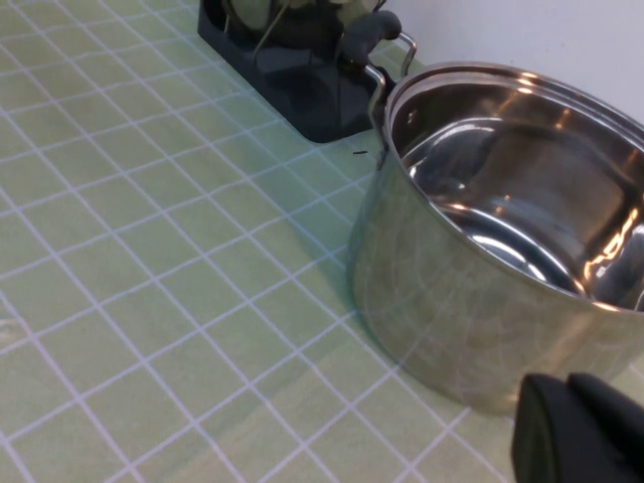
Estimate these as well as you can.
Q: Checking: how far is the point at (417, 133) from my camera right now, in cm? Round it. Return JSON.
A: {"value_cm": 43}
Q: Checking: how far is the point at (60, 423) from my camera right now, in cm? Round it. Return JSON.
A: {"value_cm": 33}
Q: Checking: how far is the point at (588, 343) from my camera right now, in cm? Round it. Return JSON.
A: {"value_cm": 33}
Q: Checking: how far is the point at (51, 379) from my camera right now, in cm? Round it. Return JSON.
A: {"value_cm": 34}
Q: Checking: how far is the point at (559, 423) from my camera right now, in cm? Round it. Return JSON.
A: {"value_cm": 9}
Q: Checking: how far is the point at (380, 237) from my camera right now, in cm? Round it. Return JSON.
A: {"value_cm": 37}
